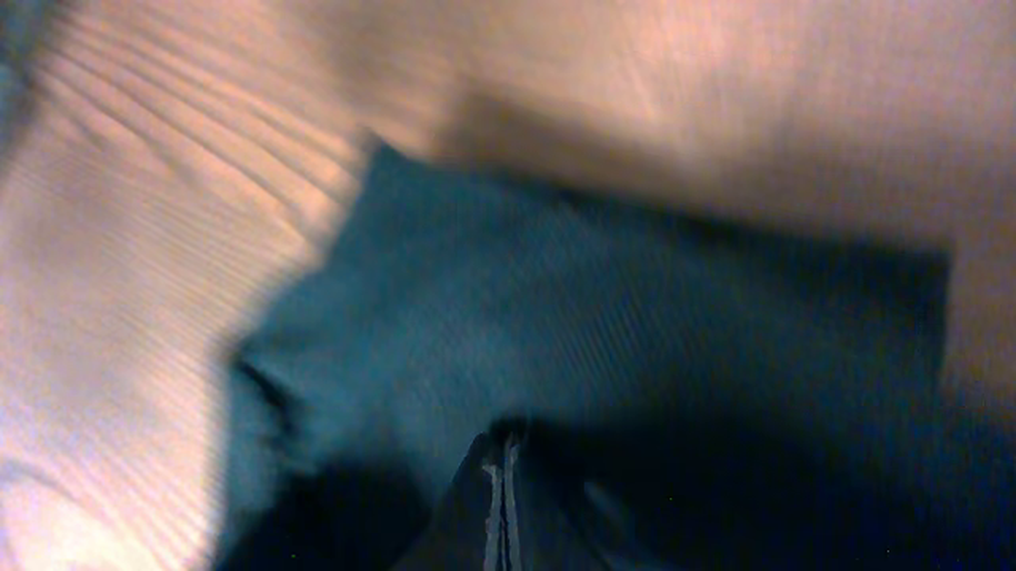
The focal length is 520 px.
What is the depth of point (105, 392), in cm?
27.2
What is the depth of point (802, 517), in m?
0.14
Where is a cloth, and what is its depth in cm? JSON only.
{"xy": [710, 356], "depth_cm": 15.0}
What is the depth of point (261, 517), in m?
0.22
